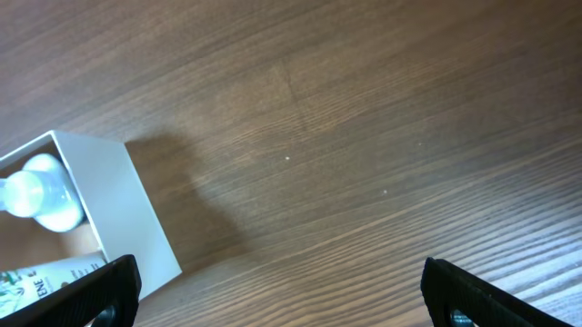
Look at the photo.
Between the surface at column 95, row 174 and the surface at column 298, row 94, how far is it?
approx. 239 mm
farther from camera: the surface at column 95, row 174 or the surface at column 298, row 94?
the surface at column 298, row 94
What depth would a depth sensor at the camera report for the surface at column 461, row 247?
approx. 327 mm
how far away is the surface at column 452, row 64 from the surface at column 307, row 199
approx. 230 mm
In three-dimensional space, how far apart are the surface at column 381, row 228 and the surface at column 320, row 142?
approx. 122 mm
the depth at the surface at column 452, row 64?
approx. 340 mm
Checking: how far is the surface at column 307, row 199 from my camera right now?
approx. 350 mm
